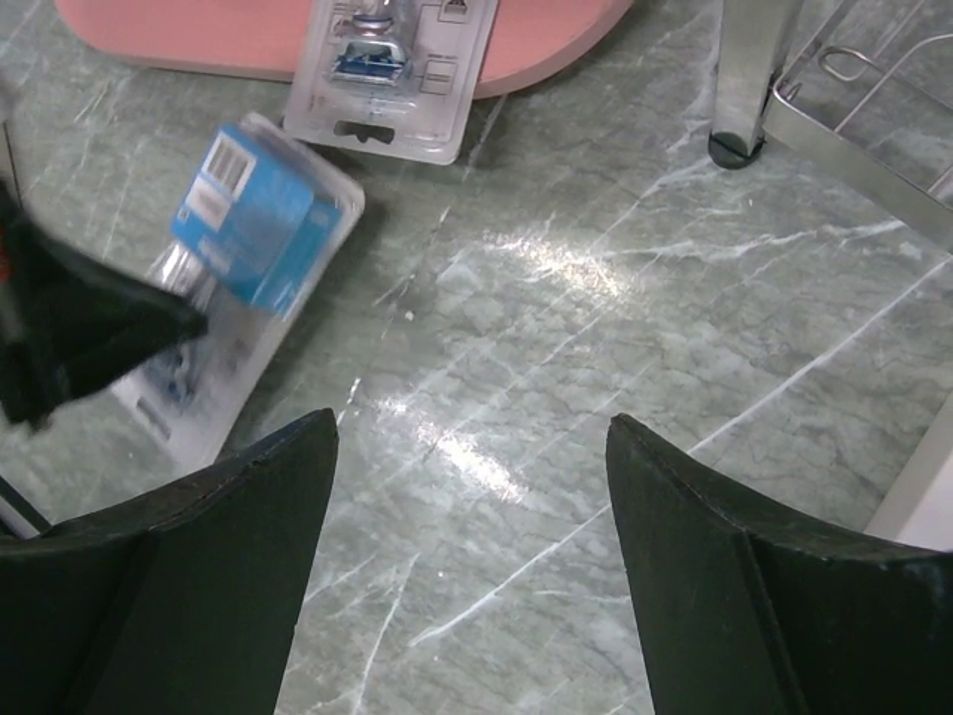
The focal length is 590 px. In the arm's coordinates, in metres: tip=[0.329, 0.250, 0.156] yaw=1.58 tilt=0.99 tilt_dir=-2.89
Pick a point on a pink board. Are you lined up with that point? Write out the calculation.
Pink board: at (243, 37)
Spot straight below the gripper: (580, 412)
Error right in the image ≈ -0.180 m
Error up in the image ≈ 0.208 m
Image right, in the arm's axes = (cos(yaw), sin(yaw)) = (cos(1.58), sin(1.58)) = (-0.009, 1.000)
Image up, in the arm's axes = (-sin(yaw), cos(yaw)) = (-1.000, -0.009)
Move = error right * image right + error up * image up = -0.180 * (-0.009, 1.000) + 0.208 * (-1.000, -0.009) = (-0.206, -0.182) m
Target = tip + move = (0.329, 0.250) + (-0.206, -0.182) = (0.123, 0.068) m
Distance to move = sqrt((-0.206)^2 + (-0.182)^2) = 0.275 m
Lined up (within 0.02 m)? 0.275 >= 0.02, so no
